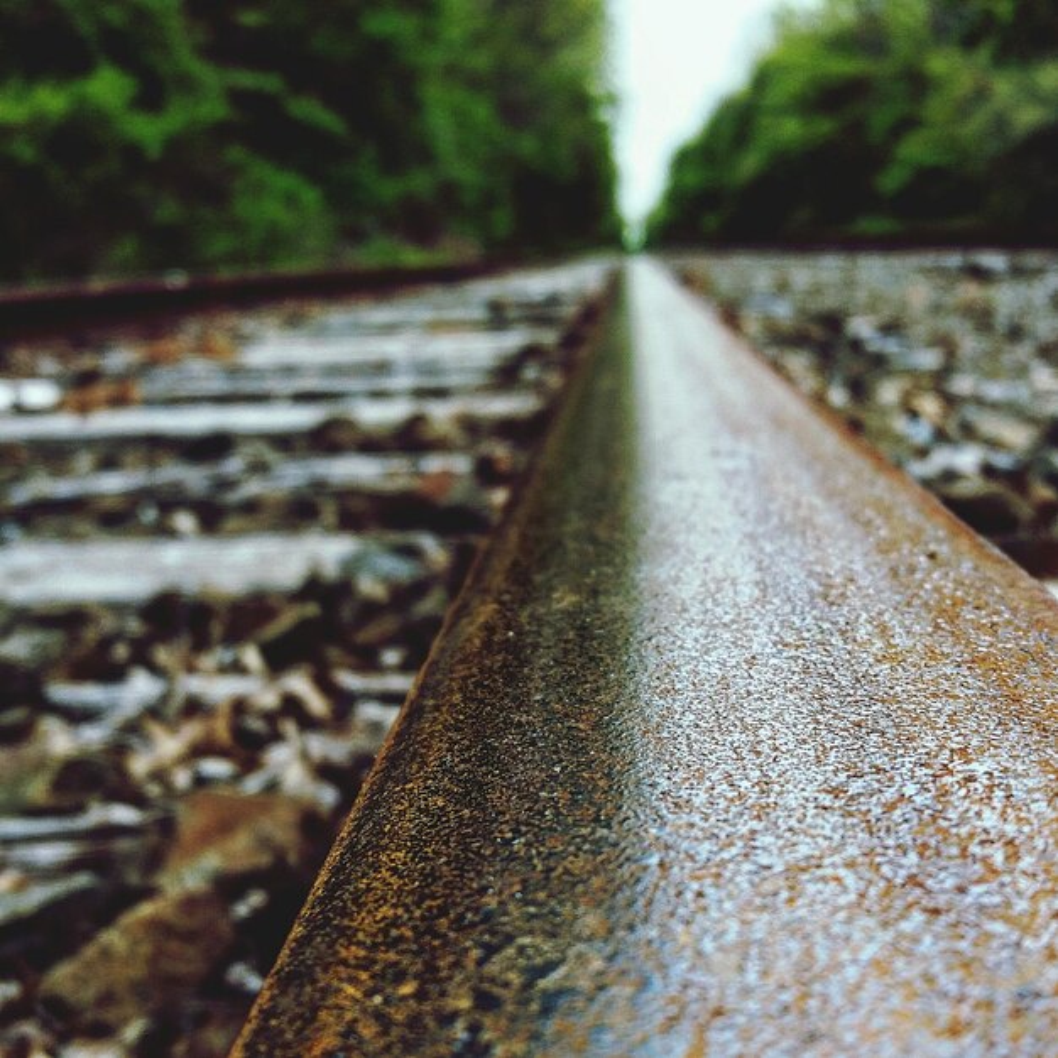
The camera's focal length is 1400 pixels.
Checking point x=861, y=751 against the small rock at x=141, y=962, the farther from the camera turns out to be the small rock at x=141, y=962.
Of point x=296, y=879 and point x=889, y=761, the lower depth value goes to point x=889, y=761.
A straight line from the small rock at x=141, y=962 to point x=296, y=879 would be 5.5 centimetres long.
The distance between the lens and point x=7, y=898 is 43.7 centimetres.
